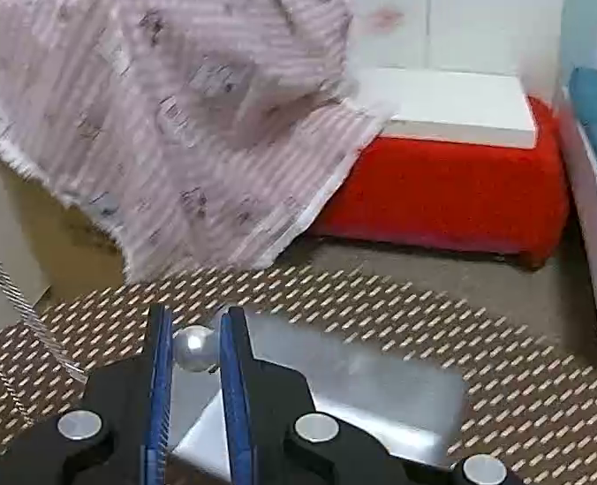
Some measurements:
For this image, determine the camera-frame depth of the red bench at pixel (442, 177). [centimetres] It's about 122.7 cm away.
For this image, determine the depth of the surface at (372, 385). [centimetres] It's about 25.9 cm away.
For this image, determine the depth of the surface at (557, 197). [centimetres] It's about 119.2 cm away.
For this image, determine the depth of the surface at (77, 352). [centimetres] It's about 35.7 cm away.
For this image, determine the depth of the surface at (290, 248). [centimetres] It's about 146.6 cm away.
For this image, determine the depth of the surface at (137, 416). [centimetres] It's about 8.8 cm away.
